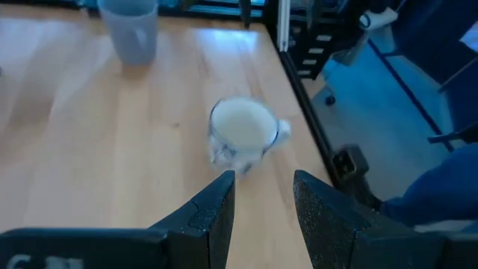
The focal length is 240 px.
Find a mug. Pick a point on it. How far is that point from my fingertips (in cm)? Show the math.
Where the fingertips would meet: at (263, 179), depth ≈ 11.0 cm
Mug: at (248, 131), depth ≈ 30.3 cm
Forward = object depth - fingertip depth = 30.3 - 11.0 = 19.3 cm
Right of the fingertips ≈ -0.1 cm
Down from the fingertips ≈ -2.6 cm
Distance = √(forward² + right² + down²) = √(19.3² + (-0.1)² + (-2.6)²) = 19.5 cm
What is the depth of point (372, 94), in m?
1.92
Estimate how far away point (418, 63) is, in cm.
222.8
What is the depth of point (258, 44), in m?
0.57
